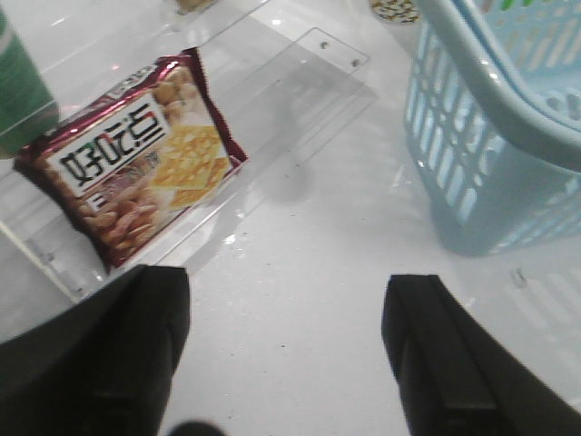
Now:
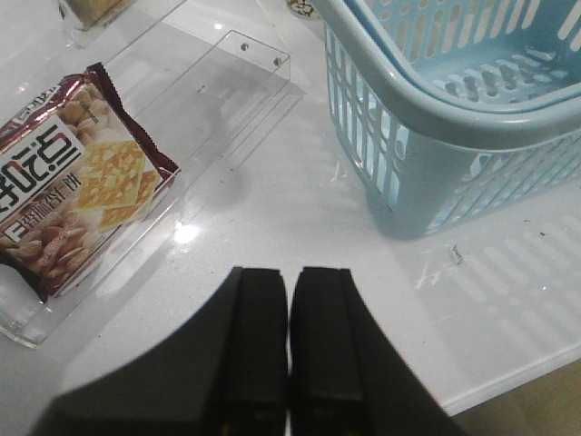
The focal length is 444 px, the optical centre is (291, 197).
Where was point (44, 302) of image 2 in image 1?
[108, 272]
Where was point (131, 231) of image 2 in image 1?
[196, 213]
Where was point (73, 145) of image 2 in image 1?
[160, 125]
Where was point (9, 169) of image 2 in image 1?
[99, 141]
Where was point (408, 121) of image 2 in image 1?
[507, 134]
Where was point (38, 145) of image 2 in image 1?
[129, 121]
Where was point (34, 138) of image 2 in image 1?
[126, 114]
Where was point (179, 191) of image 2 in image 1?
[244, 180]
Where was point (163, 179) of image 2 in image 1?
[233, 167]
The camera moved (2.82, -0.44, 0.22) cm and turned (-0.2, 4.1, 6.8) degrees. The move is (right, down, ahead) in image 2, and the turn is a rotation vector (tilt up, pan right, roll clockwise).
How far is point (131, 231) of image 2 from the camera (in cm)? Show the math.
Same point in image 1: (196, 213)
Lens distortion: small
Corrected for the turn = (196, 213) rotated by (0.2, -4.1, -6.8) degrees = (165, 225)
Parallax in x = 165 − 131 = 34 px
Pixels from centre = 165 − 291 = -126 px
Depth = (focal length × move right − pixels from centre × move ahead) ÷ parallax = (444 × 2.82 − (-126) × 0.22) ÷ 34 = (1252.08 − (-27.72)) ÷ 34 = 1279.8 ÷ 34 = 37.6 cm
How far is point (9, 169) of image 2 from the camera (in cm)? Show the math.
Same point in image 1: (99, 141)
Lens distortion: small
Corrected for the turn = (99, 141) rotated by (0.2, -4.1, -6.8) degrees = (54, 163)
Parallax in x = 54 − 9 = 45 px
Pixels from centre = 54 − 291 = -237 px
Depth = (focal length × move right − pixels from centre × move ahead) ÷ parallax = (444 × 2.82 − (-237) × 0.22) ÷ 45 = (1252.08 − (-52.14)) ÷ 45 = 1304.22 ÷ 45 = 29.0 cm
